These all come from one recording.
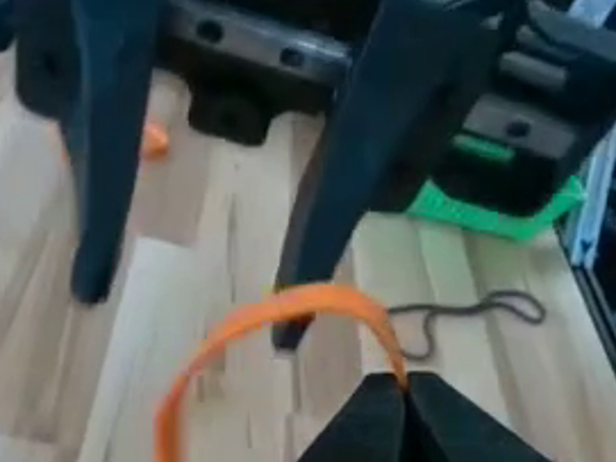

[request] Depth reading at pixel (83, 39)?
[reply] 5.6 in
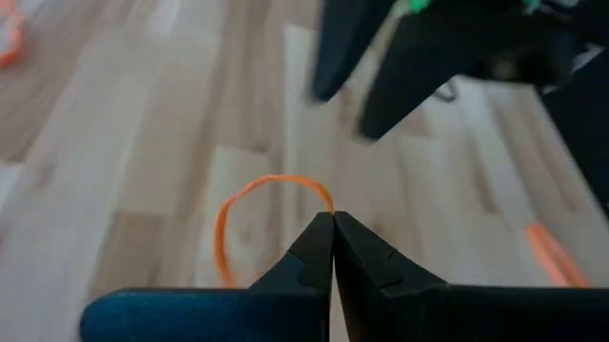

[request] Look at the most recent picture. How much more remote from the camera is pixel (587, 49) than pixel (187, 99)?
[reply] 13.6 in
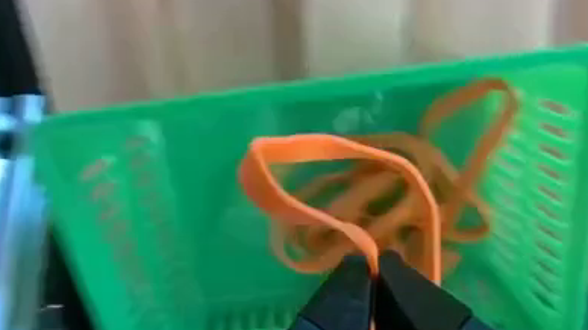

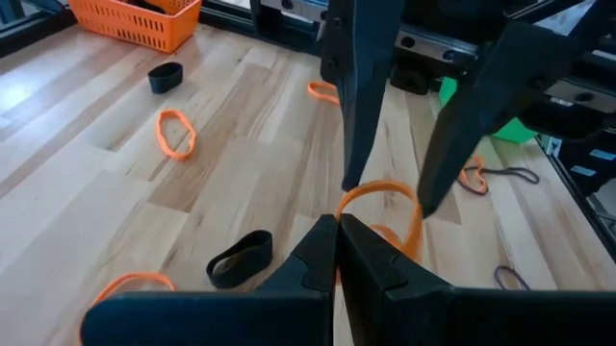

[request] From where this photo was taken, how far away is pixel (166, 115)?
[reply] 13.5 in
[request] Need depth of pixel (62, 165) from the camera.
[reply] 10.6 in
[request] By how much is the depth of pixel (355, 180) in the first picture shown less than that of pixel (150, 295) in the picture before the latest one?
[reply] 1.2 in
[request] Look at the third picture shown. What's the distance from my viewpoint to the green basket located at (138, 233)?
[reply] 6.7 in
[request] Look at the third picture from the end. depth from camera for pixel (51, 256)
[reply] 5.3 in
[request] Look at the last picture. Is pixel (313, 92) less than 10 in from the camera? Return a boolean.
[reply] false
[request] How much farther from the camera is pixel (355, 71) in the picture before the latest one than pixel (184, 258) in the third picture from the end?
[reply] 1.0 in
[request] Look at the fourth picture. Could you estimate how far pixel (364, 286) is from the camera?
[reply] 2.8 in
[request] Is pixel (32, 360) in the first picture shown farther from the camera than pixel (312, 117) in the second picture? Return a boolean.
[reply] true
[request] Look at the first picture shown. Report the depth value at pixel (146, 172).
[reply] 18.3 in
